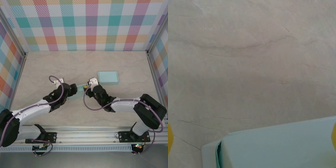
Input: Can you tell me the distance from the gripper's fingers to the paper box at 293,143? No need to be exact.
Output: 2 in
